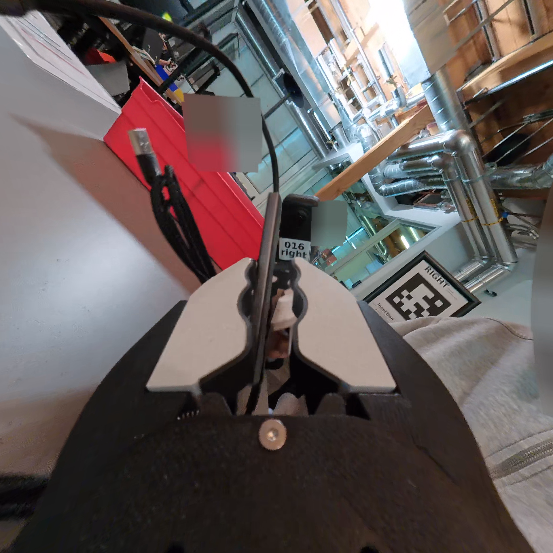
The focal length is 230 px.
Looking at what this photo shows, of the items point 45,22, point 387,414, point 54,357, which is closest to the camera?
point 387,414

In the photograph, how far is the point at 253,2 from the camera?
13.104 feet

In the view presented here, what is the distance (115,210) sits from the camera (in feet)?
0.84

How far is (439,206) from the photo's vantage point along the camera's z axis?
10.514 ft

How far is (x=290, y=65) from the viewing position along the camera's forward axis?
14.487 feet

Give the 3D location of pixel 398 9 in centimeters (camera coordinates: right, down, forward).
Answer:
(98.4, -215.7, 187.1)

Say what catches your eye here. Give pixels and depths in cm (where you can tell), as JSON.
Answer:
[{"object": "marker board", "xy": [419, 296], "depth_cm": 82.9}, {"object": "black cable", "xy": [227, 60]}, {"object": "red bin", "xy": [194, 191], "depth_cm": 35.9}]

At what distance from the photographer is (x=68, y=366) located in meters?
0.12

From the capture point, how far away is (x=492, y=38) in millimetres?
2173

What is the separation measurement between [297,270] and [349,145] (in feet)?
16.92

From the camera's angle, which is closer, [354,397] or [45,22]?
[354,397]

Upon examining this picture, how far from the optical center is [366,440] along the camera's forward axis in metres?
0.05

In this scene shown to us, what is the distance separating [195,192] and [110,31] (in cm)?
277.7

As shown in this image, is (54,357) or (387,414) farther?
(54,357)

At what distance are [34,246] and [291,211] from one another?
21.4 cm

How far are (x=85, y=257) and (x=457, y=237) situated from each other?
366.5 centimetres

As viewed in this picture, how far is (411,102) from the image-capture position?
2612 millimetres

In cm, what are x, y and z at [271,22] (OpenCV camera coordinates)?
(-8.2, -438.9, 401.6)
